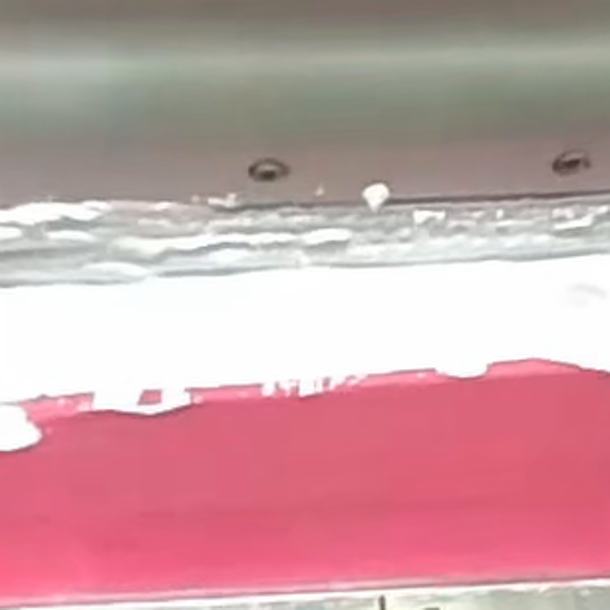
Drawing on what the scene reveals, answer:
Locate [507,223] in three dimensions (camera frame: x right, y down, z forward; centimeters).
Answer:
(7.0, -2.8, 46.6)

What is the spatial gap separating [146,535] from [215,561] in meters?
0.026

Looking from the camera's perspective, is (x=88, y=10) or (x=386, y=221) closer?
(x=88, y=10)

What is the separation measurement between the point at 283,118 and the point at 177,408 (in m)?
0.110

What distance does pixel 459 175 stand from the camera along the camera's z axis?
0.440 m

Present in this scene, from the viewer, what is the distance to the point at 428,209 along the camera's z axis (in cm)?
45.6

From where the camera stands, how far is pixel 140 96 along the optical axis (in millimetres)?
414

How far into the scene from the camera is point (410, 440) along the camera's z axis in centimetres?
47.8

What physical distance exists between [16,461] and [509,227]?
18.5cm

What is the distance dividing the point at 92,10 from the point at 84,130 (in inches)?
1.41

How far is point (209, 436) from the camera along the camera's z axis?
0.469 meters

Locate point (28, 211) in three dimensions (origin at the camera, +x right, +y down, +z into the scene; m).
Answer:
(-0.086, -0.029, 0.431)

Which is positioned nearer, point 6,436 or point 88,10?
point 88,10

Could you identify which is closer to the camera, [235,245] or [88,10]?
[88,10]

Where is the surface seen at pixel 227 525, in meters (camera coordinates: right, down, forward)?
(-0.027, 0.076, 0.469)

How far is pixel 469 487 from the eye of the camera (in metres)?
0.479

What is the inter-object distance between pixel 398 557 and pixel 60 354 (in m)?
0.136

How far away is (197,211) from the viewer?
443 mm

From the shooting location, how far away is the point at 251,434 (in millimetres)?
472

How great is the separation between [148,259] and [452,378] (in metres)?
0.114

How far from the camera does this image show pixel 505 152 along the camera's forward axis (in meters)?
0.436
